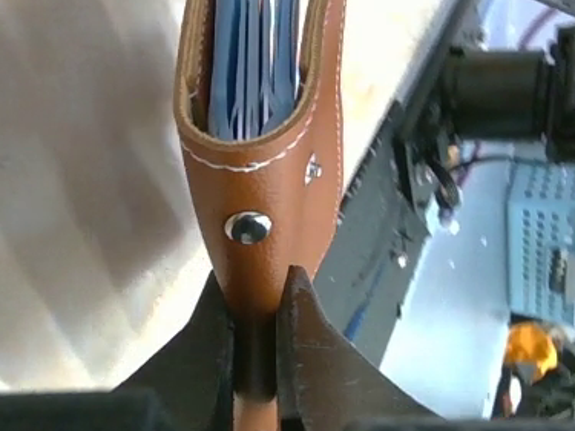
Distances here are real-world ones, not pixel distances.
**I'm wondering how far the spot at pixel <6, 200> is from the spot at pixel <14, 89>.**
0.024 meters.

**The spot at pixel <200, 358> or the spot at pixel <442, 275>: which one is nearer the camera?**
The spot at pixel <200, 358>.

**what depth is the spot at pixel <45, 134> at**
0.147 meters.

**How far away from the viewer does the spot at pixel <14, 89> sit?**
0.138 meters.

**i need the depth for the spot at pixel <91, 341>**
0.170 meters.

